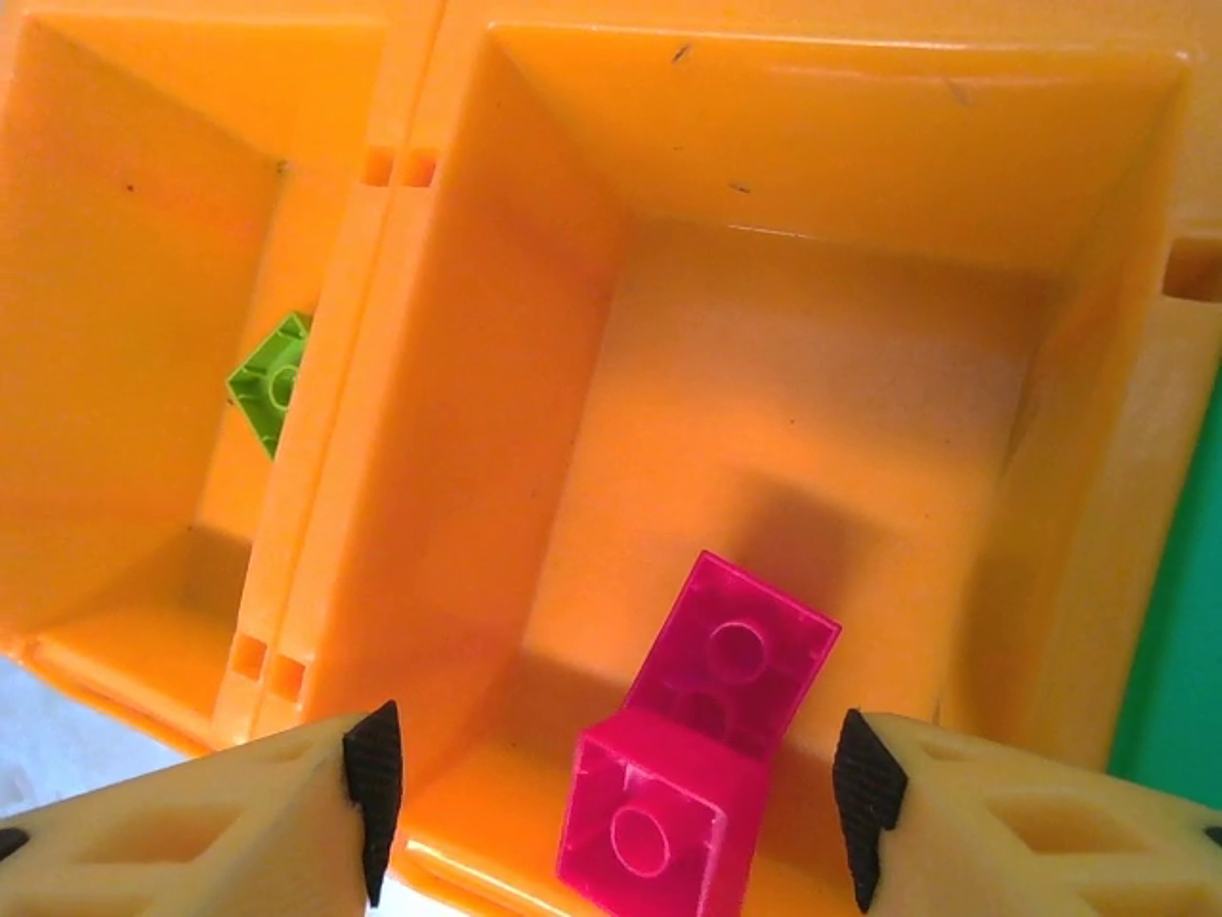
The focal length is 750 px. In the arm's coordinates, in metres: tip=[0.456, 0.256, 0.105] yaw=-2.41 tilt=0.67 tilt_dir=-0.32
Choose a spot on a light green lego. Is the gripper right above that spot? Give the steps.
Light green lego: pixel (272, 383)
Going straight down, the gripper lands at: (730, 674)
Gap right in the picture ≈ -0.131 m
Gap up in the picture ≈ 0.074 m
Picture right, in the arm's axes = (cos(yaw), sin(yaw)) = (cos(-2.41), sin(-2.41)) = (-0.744, -0.668)
Picture up, in the arm's axes = (-sin(yaw), cos(yaw)) = (0.668, -0.744)
Move = gap right · picture right + gap up · picture up = -0.131 · (-0.744, -0.668) + 0.074 · (0.668, -0.744) = (0.147, 0.032) m
Target = tip + move = (0.456, 0.256) + (0.147, 0.032) = (0.603, 0.288) m
Distance to move = √(0.147² + 0.032²) = 0.150 m
Lined up (within 0.02 m)? 0.150 ≥ 0.02, so no
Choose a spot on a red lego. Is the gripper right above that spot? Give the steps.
Red lego: pixel (716, 736)
Going straight down, the gripper lands at: (730, 674)
Gap right in the picture ≈ -0.003 m
Gap up in the picture ≈ -0.012 m
Picture right, in the arm's axes = (cos(yaw), sin(yaw)) = (cos(-2.41), sin(-2.41)) = (-0.744, -0.668)
Picture up, in the arm's axes = (-sin(yaw), cos(yaw)) = (0.668, -0.744)
Move = gap right · picture right + gap up · picture up = -0.003 · (-0.744, -0.668) + (-0.012) · (0.668, -0.744) = (-0.006, 0.011) m
Target = tip + move = (0.456, 0.256) + (-0.006, 0.011) = (0.450, 0.267) m
Distance to move = √((-0.006)² + 0.011²) = 0.013 m
Lined up (within 0.02 m)? 0.013 < 0.02, so yes
